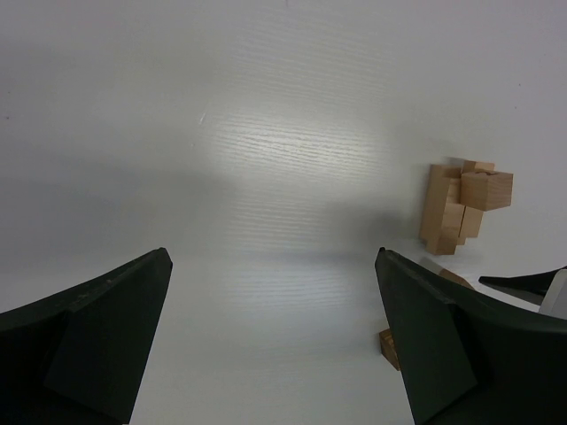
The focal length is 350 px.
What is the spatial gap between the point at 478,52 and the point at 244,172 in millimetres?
252

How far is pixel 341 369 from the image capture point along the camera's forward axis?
1.195 feet

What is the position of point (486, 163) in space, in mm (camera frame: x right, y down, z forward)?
(189, -47, 326)

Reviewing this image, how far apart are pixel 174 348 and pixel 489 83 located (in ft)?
1.269

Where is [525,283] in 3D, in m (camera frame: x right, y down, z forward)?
(0.205, 0.061, 0.295)

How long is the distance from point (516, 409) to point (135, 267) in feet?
0.361

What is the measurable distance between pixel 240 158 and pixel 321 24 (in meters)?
0.124

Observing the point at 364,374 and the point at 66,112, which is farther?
the point at 364,374

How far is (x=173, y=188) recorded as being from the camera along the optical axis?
0.266m

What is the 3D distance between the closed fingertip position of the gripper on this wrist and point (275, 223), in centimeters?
15.2

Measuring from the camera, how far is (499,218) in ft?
1.270

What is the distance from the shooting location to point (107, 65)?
0.765 ft

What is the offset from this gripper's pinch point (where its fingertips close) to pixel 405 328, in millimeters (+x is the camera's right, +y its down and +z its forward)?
(45, 19, -37)

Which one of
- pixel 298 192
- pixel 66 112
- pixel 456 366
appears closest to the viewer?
pixel 456 366

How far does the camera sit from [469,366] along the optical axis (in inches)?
2.86

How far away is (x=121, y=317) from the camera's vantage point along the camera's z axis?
106 millimetres

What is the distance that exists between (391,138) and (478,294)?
0.811ft

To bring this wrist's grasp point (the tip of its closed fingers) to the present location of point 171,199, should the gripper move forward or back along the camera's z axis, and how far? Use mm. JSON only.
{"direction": "forward", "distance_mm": 118}

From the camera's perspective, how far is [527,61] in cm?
34.8

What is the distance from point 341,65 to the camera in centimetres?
28.6

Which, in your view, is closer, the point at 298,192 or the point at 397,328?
the point at 397,328

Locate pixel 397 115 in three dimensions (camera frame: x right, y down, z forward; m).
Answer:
(0.100, -0.089, 0.314)

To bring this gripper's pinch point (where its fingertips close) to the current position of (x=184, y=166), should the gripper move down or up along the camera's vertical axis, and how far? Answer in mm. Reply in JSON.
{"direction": "up", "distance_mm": 54}

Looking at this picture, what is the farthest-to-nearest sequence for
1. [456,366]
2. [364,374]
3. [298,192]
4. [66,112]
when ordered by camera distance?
1. [364,374]
2. [298,192]
3. [66,112]
4. [456,366]

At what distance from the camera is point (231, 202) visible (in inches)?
11.15

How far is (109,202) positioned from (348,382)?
0.980ft

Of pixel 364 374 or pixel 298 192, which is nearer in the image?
pixel 298 192
